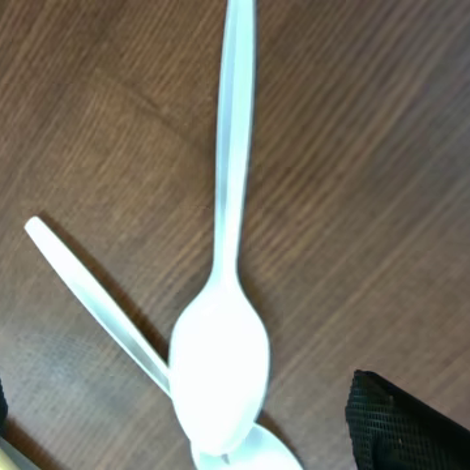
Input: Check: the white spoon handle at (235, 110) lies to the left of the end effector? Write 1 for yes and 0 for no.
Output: 0
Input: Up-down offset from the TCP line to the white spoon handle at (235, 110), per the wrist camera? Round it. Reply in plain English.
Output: Around 2 in up, I think.
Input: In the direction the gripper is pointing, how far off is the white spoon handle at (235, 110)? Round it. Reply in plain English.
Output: Roughly 3 in.
